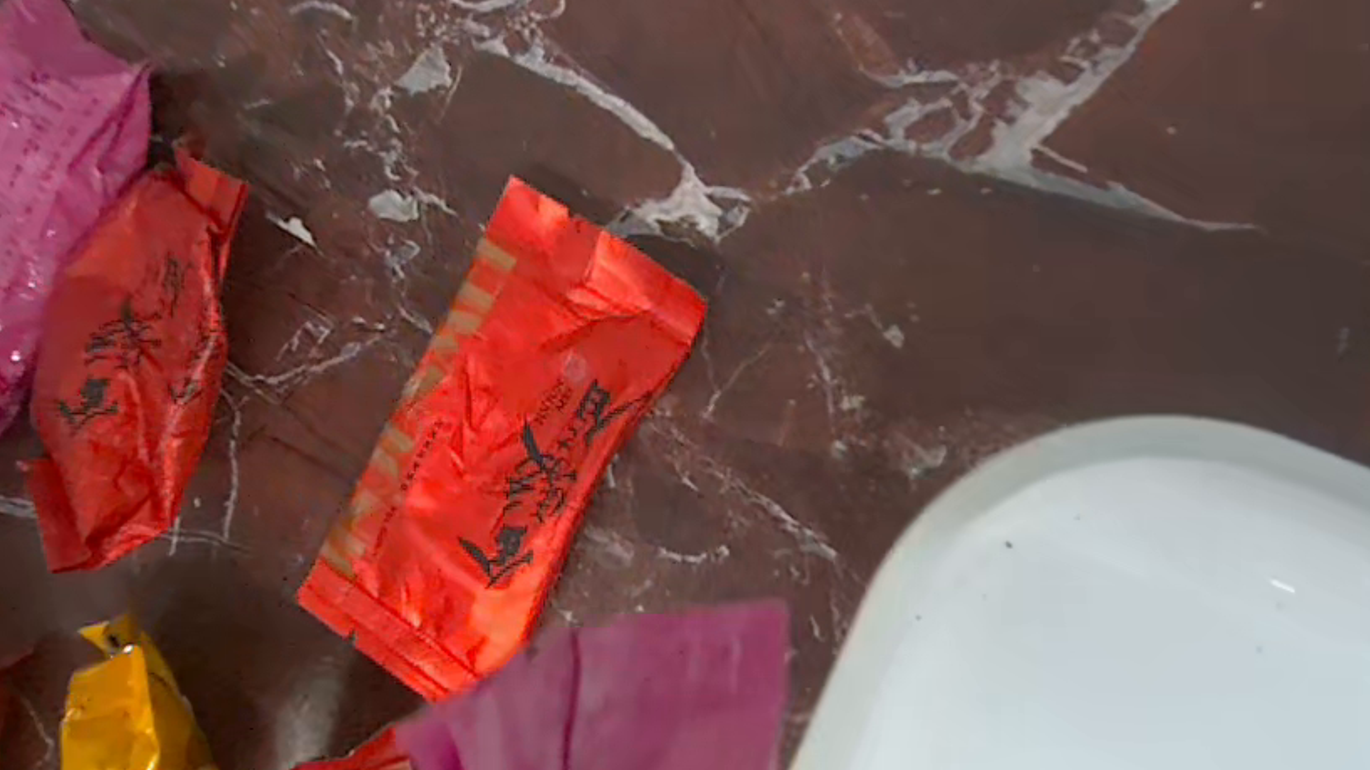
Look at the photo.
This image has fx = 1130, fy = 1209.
- From this photo, how wide is the red tea bag at x=562, y=341? Give it in millimetres.
= 48
- Estimate the distance from the camera to the red tea bag at x=562, y=341. Give it in millimetres.
= 257
- Estimate the actual length of the red tea bag at x=562, y=341. Give it in millimetres.
= 106
